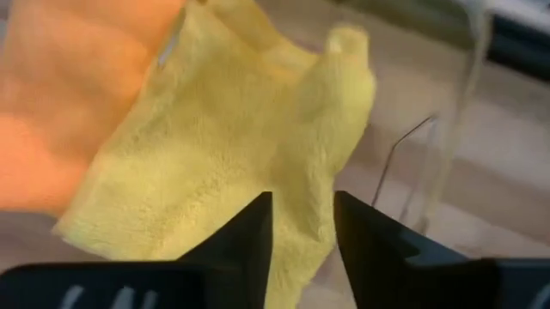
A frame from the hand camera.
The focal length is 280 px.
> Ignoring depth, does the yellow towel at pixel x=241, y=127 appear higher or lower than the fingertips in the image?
Higher.
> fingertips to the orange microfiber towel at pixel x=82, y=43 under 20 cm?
Yes.
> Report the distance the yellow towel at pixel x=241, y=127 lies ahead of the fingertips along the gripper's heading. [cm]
8.2 cm.
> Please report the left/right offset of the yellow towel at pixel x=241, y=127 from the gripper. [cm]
Left 3.5 cm.
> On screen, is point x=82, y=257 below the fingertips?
Yes.
